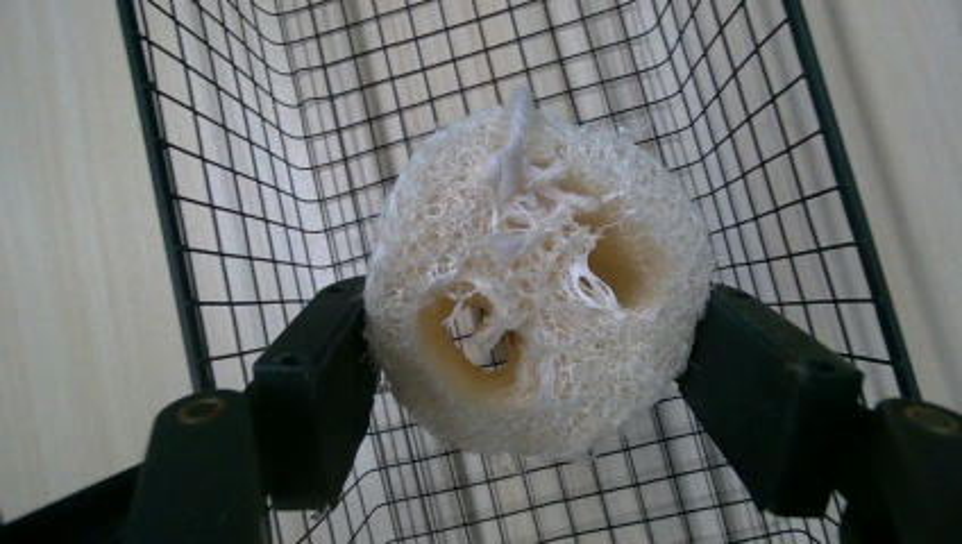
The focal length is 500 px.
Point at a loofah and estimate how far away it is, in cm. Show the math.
Location: (543, 250)
Opposite edges: (463, 446), (604, 132)
Apparent span = √((604 - 463)² + (446 - 132)²) = 344 px
Real span ≈ 5.0 cm
Depth = focal length × real span / apparent span = 500 × 5.0 / 344 = 7.3 cm
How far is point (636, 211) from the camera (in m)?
0.067
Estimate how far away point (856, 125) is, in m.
0.172
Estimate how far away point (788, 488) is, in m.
0.068
